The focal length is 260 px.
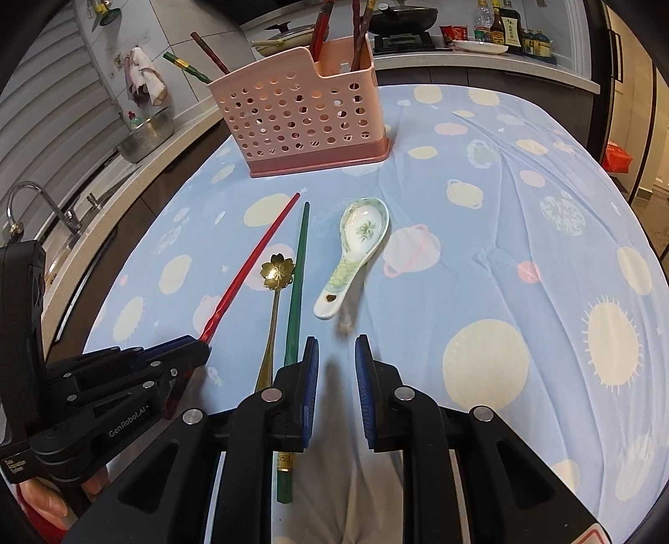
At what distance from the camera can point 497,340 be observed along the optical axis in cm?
12.5

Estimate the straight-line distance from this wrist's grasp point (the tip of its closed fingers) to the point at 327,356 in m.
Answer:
0.022

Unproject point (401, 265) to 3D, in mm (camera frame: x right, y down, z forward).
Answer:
(45, -11, 173)

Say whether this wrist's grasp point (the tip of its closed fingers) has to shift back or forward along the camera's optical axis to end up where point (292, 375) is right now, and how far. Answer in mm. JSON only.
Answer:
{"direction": "back", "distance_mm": 36}

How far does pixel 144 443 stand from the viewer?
0.133 metres

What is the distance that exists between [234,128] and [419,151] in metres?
0.223

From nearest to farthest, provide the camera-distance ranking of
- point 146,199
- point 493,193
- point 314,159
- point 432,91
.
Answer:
point 493,193
point 314,159
point 432,91
point 146,199

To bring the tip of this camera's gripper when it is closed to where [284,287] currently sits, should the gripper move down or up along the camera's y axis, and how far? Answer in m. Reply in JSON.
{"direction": "up", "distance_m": 0.032}

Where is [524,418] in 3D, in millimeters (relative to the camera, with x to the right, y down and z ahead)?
(99, 72, 95)

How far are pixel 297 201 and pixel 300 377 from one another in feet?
0.656

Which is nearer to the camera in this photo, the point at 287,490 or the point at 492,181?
the point at 287,490

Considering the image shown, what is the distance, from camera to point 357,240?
0.189 m

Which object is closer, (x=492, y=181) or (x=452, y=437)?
(x=452, y=437)

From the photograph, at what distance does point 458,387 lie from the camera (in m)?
0.118

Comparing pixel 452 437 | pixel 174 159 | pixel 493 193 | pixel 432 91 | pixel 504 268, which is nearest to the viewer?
pixel 452 437

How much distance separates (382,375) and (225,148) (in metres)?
0.536

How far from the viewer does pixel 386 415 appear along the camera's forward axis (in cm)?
7.3

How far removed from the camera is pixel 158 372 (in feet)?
0.389

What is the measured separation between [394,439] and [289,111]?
0.942 ft

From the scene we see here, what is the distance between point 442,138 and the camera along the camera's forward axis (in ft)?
0.875

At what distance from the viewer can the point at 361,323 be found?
156 mm

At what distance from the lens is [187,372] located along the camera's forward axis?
16.1 cm

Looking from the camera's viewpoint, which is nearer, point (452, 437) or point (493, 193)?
point (452, 437)

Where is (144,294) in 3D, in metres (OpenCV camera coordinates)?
(-0.221, 0.015, 0.240)

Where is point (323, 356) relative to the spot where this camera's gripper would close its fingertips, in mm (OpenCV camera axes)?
(-8, 8, 20)

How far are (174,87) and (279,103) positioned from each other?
914 millimetres

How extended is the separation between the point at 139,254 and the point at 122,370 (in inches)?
9.89
